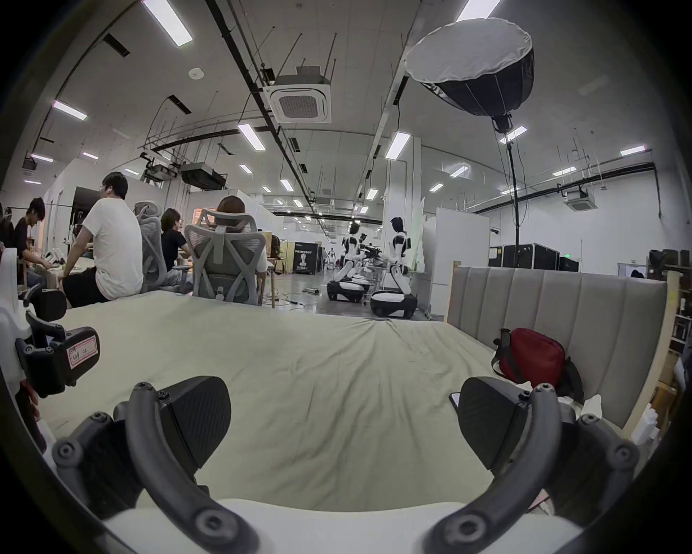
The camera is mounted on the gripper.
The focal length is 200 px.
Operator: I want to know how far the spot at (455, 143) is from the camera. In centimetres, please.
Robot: Roughly 504 cm
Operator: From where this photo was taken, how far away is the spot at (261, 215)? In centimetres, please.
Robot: Roughly 726 cm
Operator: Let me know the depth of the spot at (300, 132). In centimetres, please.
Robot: Roughly 554 cm
